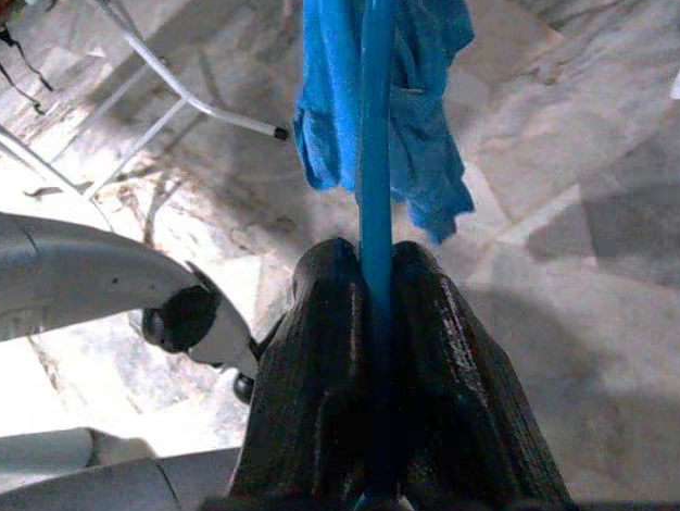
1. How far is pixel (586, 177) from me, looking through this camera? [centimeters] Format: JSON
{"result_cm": 82.1}
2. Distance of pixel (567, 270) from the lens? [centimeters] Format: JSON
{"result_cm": 76.0}
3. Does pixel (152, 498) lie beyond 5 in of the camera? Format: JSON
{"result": true}
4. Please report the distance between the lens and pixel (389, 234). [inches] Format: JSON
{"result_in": 3.0}
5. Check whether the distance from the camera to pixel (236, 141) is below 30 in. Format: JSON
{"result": false}
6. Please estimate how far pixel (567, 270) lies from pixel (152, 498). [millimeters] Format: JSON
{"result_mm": 723}
